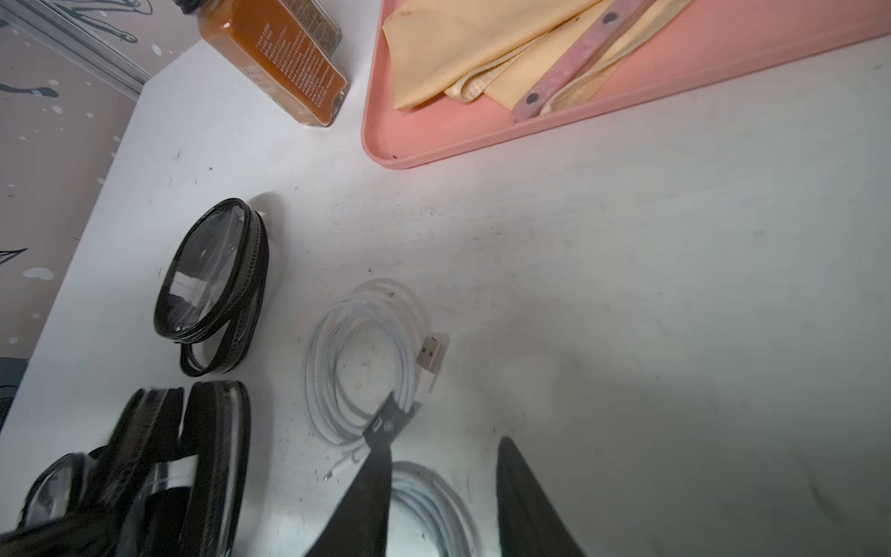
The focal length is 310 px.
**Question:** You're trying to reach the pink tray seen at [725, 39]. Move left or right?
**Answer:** Right.

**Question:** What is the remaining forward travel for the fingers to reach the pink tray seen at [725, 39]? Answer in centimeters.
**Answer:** 9.7 cm.

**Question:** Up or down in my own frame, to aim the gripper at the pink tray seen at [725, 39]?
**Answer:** Up.

